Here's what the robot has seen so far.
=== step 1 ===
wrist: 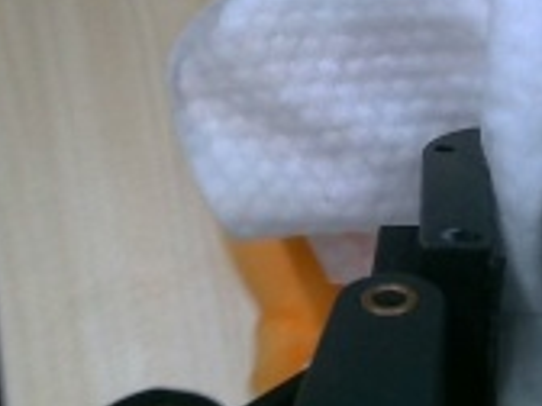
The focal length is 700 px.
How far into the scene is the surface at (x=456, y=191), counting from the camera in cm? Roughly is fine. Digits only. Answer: 8
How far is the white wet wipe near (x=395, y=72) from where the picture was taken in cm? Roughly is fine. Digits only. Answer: 10
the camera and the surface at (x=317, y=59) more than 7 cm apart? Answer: yes
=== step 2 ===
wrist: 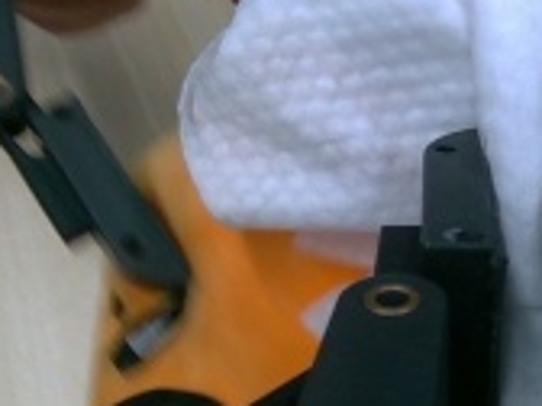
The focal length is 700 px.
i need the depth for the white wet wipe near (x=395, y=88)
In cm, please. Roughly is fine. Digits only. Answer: 10
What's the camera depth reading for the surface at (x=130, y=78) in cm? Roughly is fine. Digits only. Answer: 29
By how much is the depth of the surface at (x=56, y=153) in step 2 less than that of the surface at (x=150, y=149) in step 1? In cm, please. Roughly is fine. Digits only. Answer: 10
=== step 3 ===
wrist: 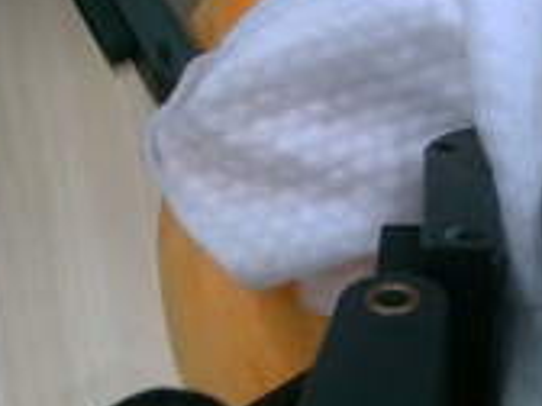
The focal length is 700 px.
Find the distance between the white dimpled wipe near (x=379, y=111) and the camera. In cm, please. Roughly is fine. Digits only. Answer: 10
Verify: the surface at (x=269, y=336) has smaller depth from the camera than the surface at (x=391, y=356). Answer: no
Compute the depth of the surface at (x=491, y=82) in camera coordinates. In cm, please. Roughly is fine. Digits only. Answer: 9
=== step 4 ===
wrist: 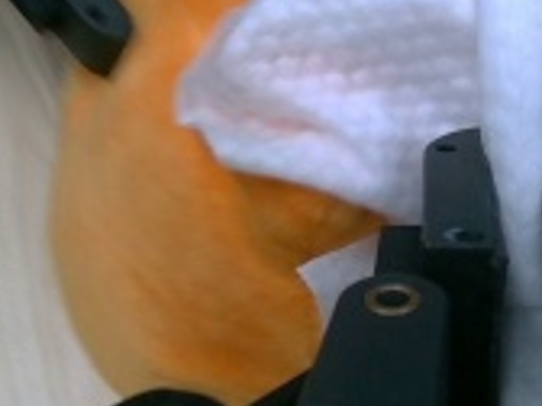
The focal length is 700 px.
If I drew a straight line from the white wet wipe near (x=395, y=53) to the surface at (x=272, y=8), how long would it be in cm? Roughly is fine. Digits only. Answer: 2
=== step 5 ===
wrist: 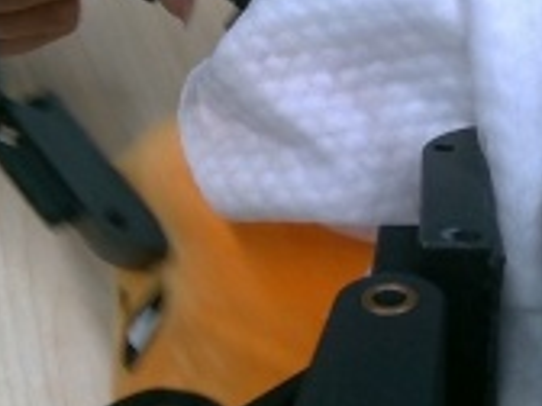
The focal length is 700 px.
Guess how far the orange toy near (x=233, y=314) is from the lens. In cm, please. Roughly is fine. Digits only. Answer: 12
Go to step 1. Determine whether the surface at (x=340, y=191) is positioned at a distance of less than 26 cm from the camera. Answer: yes
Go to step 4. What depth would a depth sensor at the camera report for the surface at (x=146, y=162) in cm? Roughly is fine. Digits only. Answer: 14
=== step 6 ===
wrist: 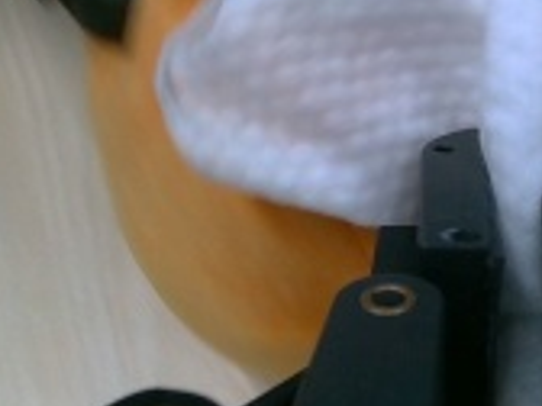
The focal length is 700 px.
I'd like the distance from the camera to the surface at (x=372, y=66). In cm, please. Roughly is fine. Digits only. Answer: 10
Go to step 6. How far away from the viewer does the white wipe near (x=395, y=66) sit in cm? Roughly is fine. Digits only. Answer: 10
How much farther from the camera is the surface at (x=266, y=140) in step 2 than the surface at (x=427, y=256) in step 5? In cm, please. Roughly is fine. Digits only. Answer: 3
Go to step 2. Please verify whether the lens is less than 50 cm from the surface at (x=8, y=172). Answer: yes
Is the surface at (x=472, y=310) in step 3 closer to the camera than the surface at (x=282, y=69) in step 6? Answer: yes
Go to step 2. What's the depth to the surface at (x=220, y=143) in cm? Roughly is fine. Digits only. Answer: 11
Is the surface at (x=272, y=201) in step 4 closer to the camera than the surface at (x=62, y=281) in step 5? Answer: yes
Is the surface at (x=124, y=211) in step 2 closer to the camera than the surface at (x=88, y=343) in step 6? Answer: yes
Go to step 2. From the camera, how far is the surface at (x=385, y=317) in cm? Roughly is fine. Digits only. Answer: 7
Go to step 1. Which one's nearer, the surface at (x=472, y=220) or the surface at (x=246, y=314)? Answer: surface at (x=472, y=220)
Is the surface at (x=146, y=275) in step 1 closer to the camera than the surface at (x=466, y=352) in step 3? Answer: no
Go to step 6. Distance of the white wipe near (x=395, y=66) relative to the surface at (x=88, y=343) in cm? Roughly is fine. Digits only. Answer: 14
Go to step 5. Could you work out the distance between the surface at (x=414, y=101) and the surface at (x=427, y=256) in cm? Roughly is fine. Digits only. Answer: 4
